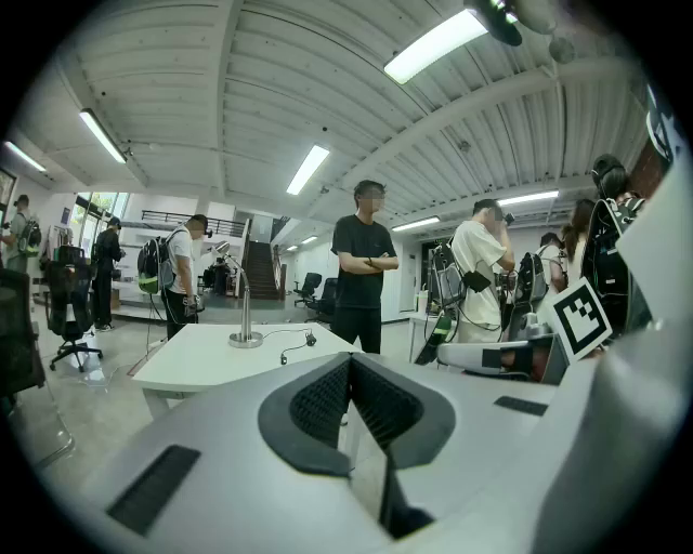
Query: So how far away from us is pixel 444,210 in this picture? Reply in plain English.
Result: Its depth is about 9.7 ft.
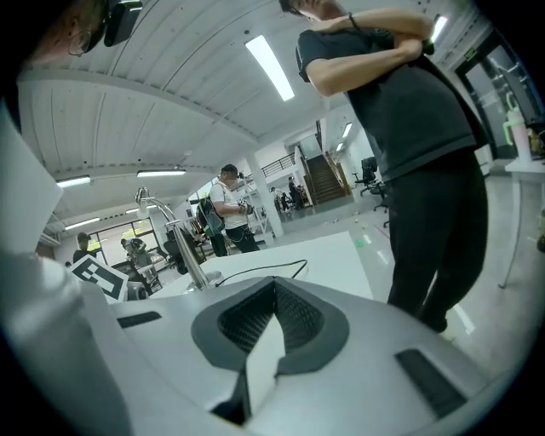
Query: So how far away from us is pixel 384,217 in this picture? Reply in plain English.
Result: Its depth is about 6.3 ft.
